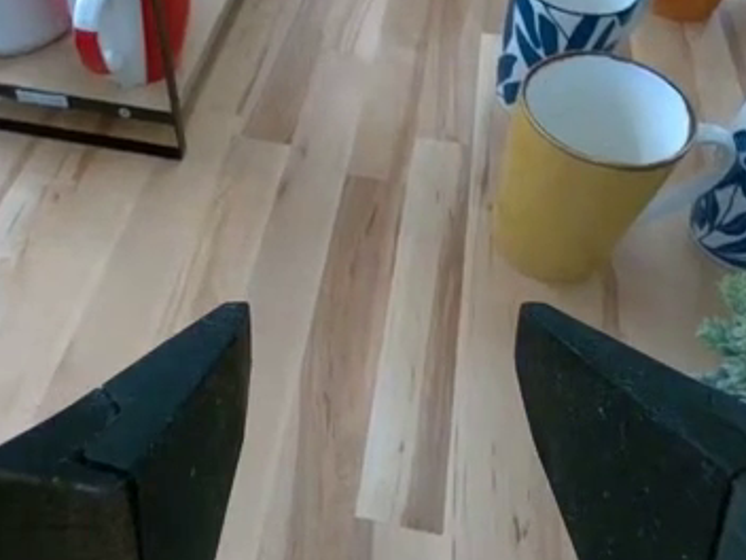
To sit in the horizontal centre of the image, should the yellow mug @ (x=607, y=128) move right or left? left
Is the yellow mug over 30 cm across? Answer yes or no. no
